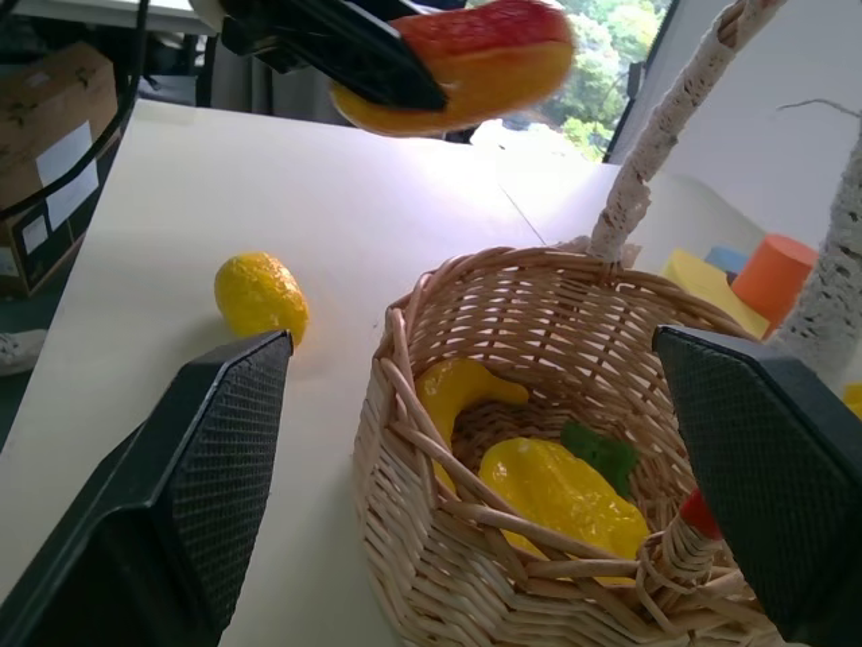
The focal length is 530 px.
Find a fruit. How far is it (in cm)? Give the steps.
Pixel: (259, 295)
Edge pixels: (215, 289), (305, 302)
Apparent size = √((305 − 215)² + (302 − 289)²) = 91 px
True size ≈ 5.3 cm
Distance = focal length × true size ÷ apparent size = 530 × 5.3 ÷ 91 = 30.9 cm
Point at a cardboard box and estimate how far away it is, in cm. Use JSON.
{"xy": [58, 101], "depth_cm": 88.2}
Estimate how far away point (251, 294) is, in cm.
30.0
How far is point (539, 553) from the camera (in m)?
0.15
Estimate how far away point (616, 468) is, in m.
0.29
